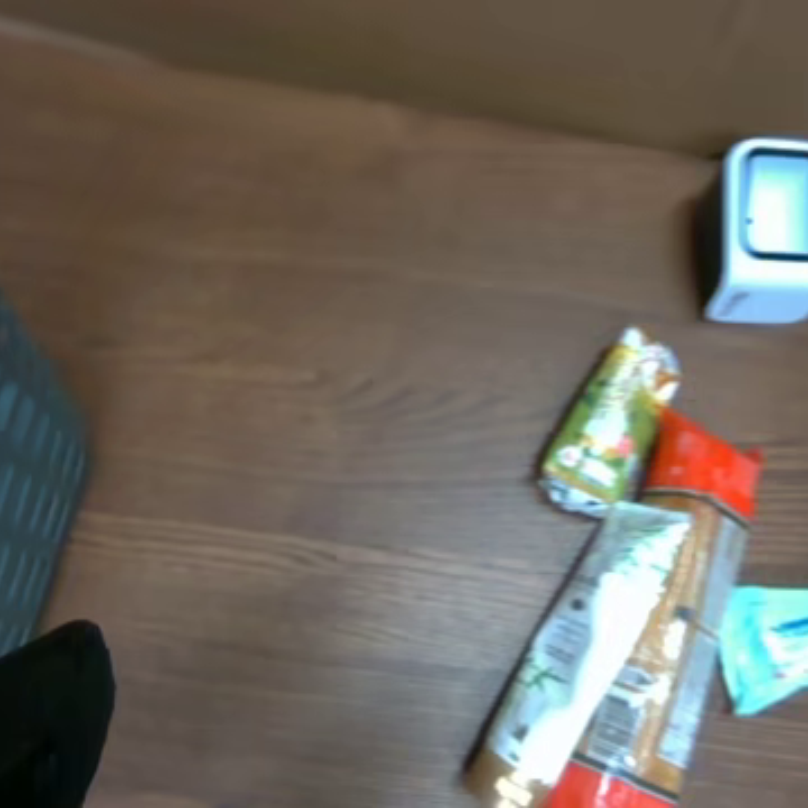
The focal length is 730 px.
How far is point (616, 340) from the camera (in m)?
0.578
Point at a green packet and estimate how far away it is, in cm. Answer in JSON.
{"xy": [602, 441], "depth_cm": 49.8}
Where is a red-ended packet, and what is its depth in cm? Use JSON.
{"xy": [627, 764], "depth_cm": 42.9}
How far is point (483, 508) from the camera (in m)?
0.518
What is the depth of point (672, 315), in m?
0.592
